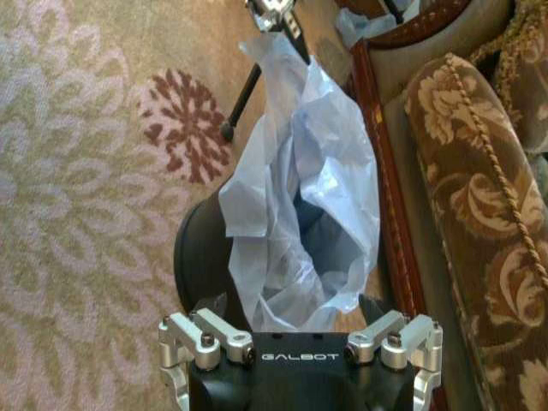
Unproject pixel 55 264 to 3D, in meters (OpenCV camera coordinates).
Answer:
(-0.312, 0.055, 0.390)

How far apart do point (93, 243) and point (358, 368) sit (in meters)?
0.443

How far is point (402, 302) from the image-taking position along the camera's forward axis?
832mm

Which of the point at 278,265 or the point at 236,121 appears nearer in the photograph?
the point at 278,265

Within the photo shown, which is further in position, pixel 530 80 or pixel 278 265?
pixel 530 80

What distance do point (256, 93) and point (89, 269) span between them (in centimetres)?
57.2

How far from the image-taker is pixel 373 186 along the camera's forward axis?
0.435 meters

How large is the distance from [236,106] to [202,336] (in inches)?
22.95

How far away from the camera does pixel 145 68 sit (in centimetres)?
58.2

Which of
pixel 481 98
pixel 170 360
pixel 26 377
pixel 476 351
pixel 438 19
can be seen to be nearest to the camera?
pixel 170 360

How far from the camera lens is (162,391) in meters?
0.444

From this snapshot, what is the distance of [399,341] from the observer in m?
0.126

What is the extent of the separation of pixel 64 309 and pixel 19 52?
1.016 ft

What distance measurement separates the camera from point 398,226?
2.899ft

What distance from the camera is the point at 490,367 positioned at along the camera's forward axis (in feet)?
1.975

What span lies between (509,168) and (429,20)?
19.36 inches

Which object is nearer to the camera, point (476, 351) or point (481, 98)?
point (476, 351)

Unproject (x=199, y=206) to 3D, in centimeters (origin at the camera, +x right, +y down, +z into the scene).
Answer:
(-14.4, -0.7, 52.6)

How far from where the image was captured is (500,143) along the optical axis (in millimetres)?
707

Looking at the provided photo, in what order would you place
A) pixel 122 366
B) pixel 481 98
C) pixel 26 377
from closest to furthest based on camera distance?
1. pixel 26 377
2. pixel 122 366
3. pixel 481 98

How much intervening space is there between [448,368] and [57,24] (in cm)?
103.1

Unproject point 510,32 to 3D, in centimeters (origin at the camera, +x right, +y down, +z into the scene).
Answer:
(68.6, -39.5, 81.1)

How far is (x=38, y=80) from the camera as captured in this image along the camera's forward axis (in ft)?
1.432
